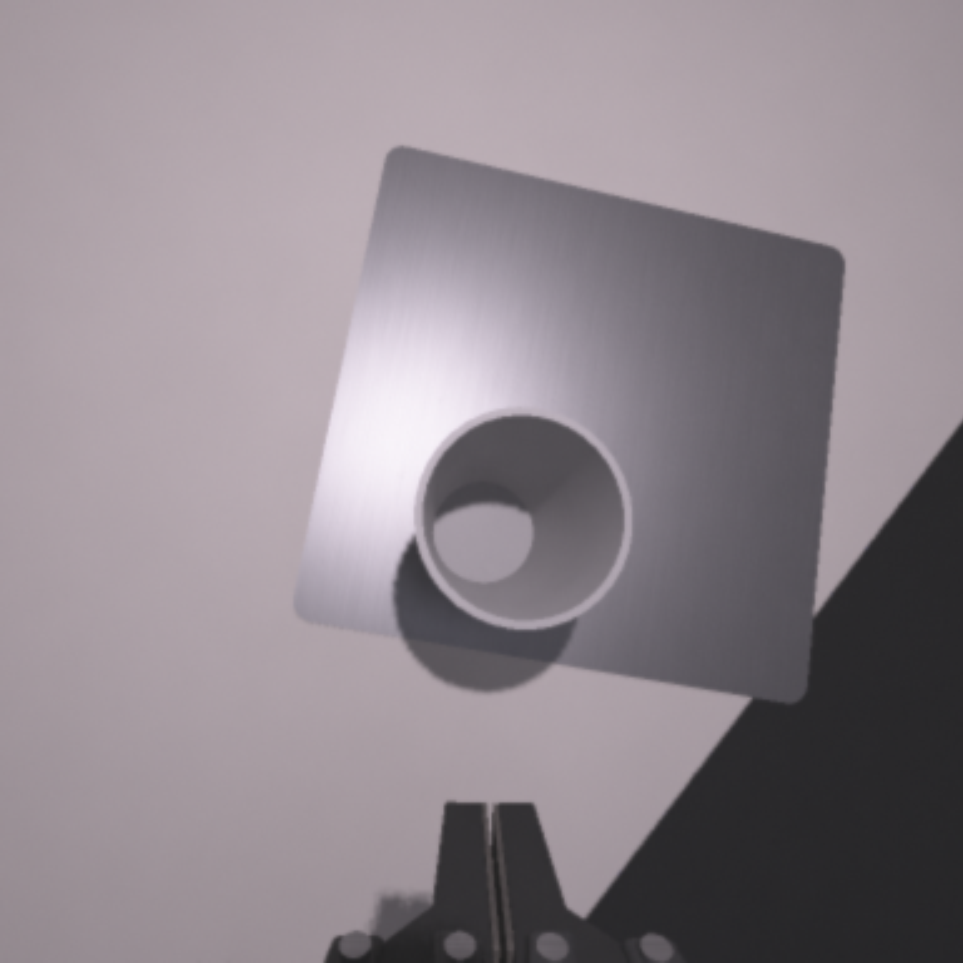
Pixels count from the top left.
<question>how much to nudge the hand left or right for the cup</question>
<answer>2.9cm to the right, approximately.</answer>
<question>how much to nudge the hand left or right for the spot at column 420, row 166</question>
<answer>2.2cm to the left, approximately.</answer>
<question>how much to nudge the hand left or right for the spot at column 319, row 186</question>
<answer>7.4cm to the left, approximately.</answer>
<question>how much to nudge the hand left or right for the spot at column 583, row 282</question>
<answer>6.4cm to the right, approximately.</answer>
